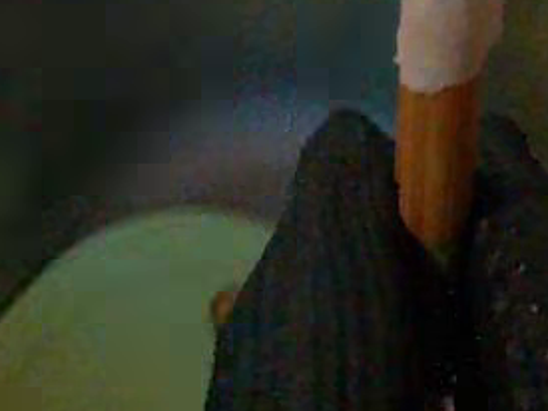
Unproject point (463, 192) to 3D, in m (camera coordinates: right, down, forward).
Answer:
(0.017, -0.001, 0.072)

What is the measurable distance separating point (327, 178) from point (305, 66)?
0.903ft

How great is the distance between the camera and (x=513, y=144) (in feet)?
0.27

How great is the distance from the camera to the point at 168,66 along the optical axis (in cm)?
32.3

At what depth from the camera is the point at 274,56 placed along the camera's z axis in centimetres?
34.0

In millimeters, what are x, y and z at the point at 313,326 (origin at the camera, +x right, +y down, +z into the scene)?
(3, 9, 63)

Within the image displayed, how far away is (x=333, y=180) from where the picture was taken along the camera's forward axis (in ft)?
0.25

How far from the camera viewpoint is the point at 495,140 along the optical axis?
83 millimetres

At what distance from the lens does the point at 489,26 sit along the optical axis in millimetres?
66

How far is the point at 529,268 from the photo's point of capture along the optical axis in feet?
0.22

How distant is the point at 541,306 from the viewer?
6.4 centimetres

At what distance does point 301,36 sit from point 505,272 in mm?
279

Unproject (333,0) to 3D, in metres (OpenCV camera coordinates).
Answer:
(0.024, -0.086, 0.327)

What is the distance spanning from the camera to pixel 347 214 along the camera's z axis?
7.1 cm

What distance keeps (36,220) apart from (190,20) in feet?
0.31
